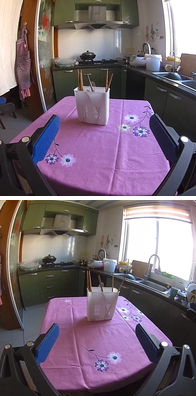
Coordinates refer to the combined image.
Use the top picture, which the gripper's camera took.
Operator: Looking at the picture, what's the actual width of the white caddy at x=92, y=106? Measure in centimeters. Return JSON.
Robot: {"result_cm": 14.1}
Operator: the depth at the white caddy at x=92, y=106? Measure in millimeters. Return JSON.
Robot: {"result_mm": 446}
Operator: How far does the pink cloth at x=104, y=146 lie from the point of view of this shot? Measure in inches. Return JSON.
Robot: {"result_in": 13.6}
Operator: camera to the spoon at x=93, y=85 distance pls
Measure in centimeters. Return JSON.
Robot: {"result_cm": 47.9}
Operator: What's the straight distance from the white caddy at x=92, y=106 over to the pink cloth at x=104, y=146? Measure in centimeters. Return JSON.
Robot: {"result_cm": 17.0}
